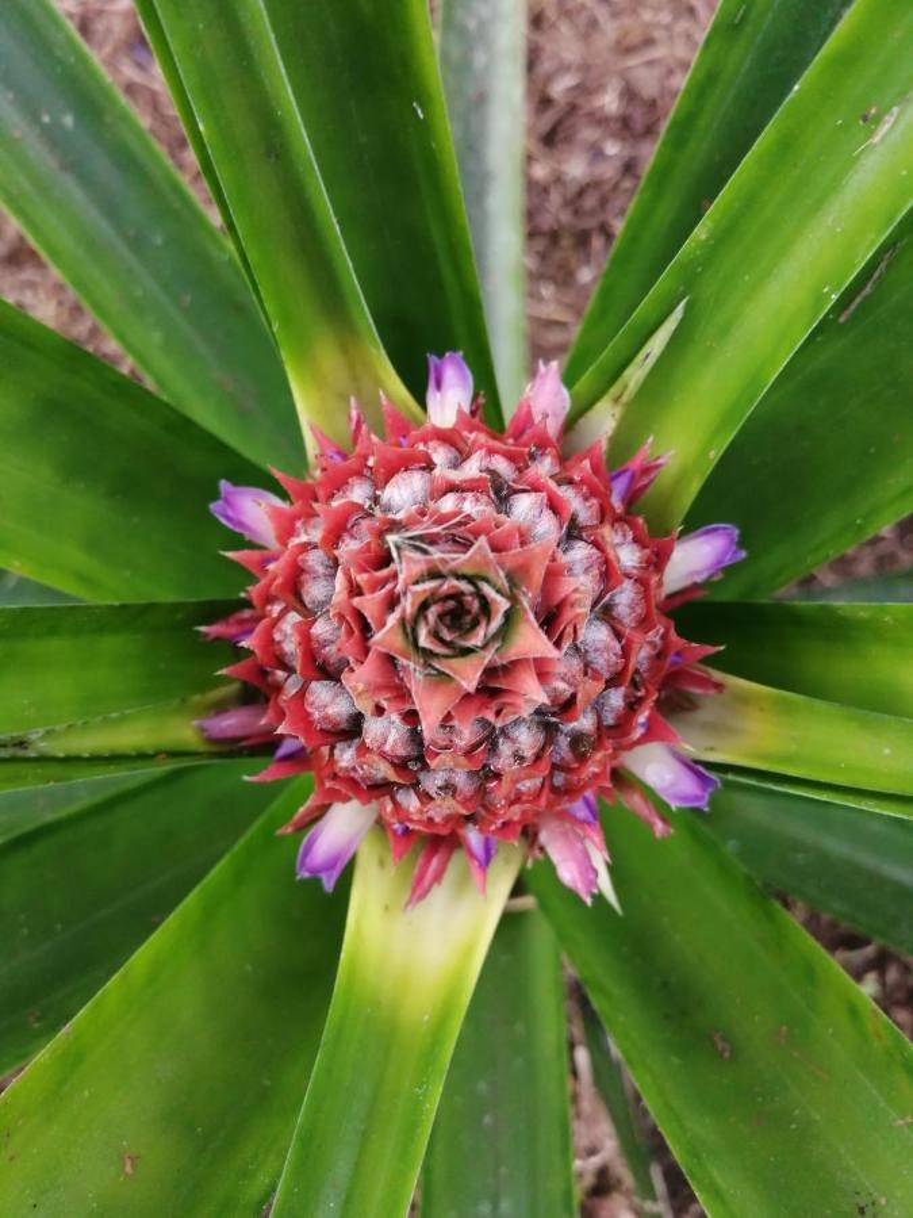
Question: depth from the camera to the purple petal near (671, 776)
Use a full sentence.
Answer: The estimated depth of the purple petal near (671, 776) from the camera is 26.3 centimetres.

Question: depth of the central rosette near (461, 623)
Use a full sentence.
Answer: The estimated depth of the central rosette near (461, 623) from the camera is 21.7 centimetres.

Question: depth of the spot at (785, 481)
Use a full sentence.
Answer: The estimated depth of the spot at (785, 481) from the camera is 29.0 centimetres.

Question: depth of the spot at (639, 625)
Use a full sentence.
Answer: The estimated depth of the spot at (639, 625) from the camera is 25.2 centimetres.

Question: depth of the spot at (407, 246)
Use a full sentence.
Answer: The estimated depth of the spot at (407, 246) from the camera is 28.0 centimetres.

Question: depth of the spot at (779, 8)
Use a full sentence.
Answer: The estimated depth of the spot at (779, 8) from the camera is 27.5 centimetres.

